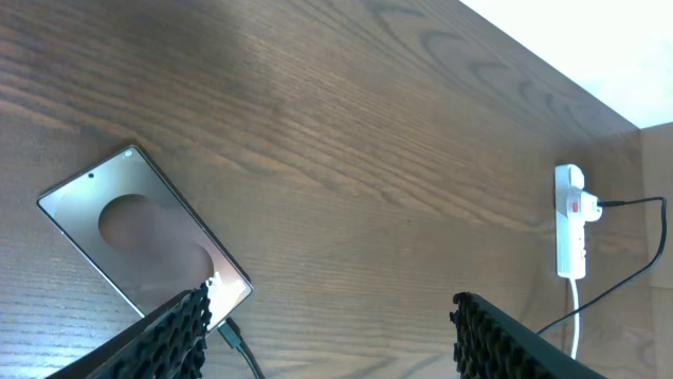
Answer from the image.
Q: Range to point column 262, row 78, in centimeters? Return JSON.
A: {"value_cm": 35.6}
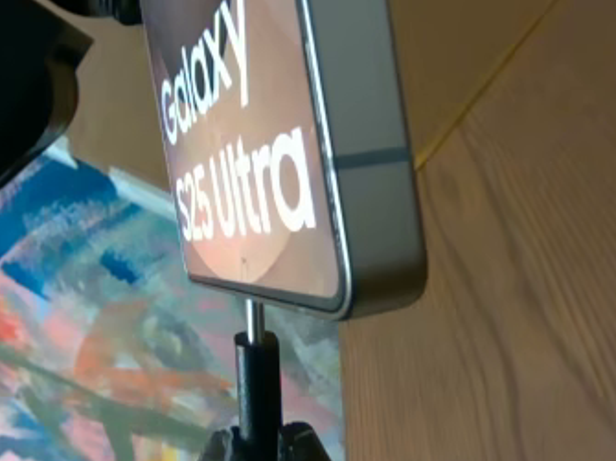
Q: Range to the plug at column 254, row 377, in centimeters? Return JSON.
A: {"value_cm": 9.0}
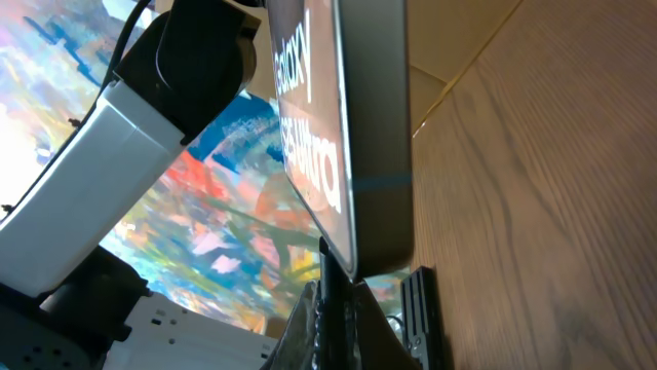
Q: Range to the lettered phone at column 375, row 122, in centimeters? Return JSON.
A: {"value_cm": 3.8}
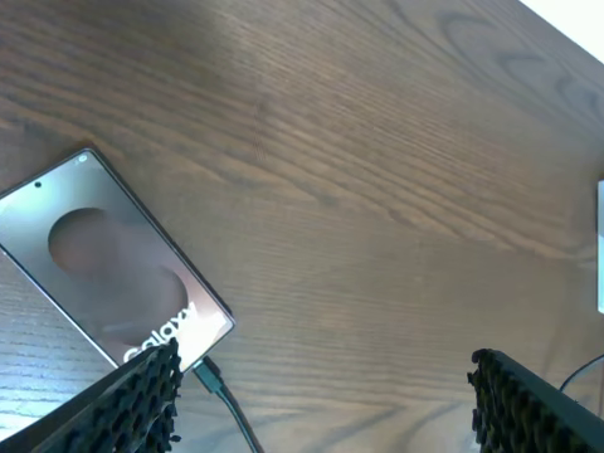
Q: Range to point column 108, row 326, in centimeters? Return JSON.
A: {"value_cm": 28.3}
